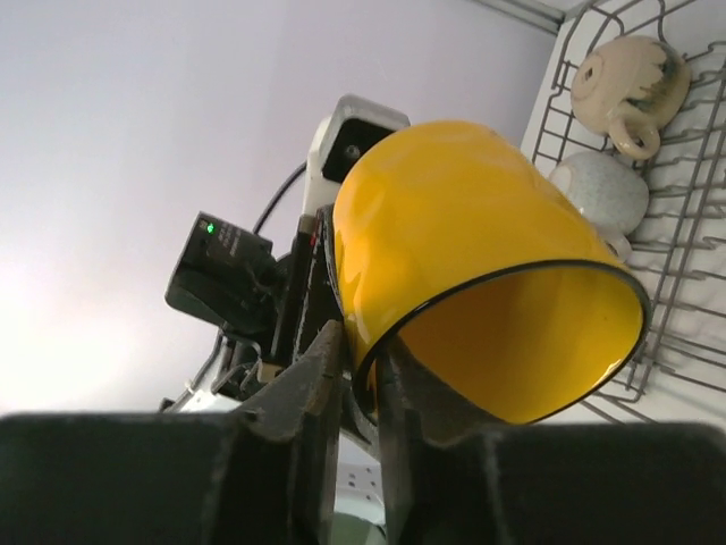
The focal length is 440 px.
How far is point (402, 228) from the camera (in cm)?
12.7
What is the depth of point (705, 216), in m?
0.412
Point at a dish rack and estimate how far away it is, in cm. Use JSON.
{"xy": [680, 226], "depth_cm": 43.2}
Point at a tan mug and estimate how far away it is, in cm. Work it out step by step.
Position in the image: (630, 85)
Opposite edges: (581, 65), (674, 115)
Span in the image = √((674 − 581)² + (115 − 65)²) = 106 px
Physical span ≈ 10.7 cm
Distance = focal length × physical span ÷ span in the image = 440 × 10.7 ÷ 106 = 44.4 cm
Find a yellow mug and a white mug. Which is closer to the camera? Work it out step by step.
Yellow mug: pixel (477, 261), depth ≈ 11.0 cm
White mug: pixel (601, 187), depth ≈ 45.3 cm
Compare the depths: 11.0 < 45.3
Answer: yellow mug
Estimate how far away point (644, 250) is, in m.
0.465
